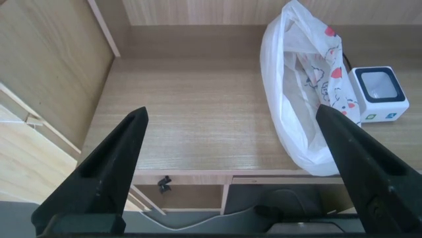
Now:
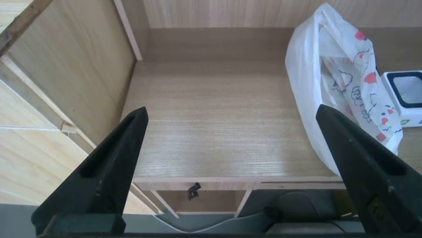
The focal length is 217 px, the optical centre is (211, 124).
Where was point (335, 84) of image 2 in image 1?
[308, 80]
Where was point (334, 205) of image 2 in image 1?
[320, 203]
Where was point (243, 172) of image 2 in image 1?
[210, 165]
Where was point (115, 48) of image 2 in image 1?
[90, 44]
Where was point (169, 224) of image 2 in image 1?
[156, 221]
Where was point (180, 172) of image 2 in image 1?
[148, 165]
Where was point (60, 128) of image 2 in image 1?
[25, 120]
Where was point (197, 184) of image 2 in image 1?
[167, 177]
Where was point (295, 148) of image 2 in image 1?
[263, 142]
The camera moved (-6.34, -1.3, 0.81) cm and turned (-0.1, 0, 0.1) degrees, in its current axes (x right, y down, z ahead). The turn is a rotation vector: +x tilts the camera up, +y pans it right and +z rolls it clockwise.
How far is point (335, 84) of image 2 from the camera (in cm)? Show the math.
In image 1: (308, 80)
Lens distortion: small
Corrected for the turn = (308, 80) rotated by (0.1, 0, -0.1) degrees = (308, 79)
Parallax in x = 308 − 335 = -27 px
Pixels from centre = 308 − 211 = 97 px
Depth = (focal length × move right − pixels from centre × move ahead) / parallax = (217 × (-6.34) − 97 × 0.81) / (-27) = (-1375.78 − 78.57) / (-27) = -1454.35 / (-27) = 53.9 cm
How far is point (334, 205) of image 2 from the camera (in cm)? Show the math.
In image 1: (320, 203)
Lens distortion: small
Corrected for the turn = (320, 203) rotated by (0.1, 0, -0.1) degrees = (320, 202)
Parallax in x = 320 − 334 = -14 px
Pixels from centre = 320 − 211 = 109 px
Depth = (focal length × move right − pixels from centre × move ahead) / parallax = (217 × (-6.34) − 109 × 0.81) / (-14) = (-1375.78 − 88.29) / (-14) = -1464.07 / (-14) = 104.6 cm
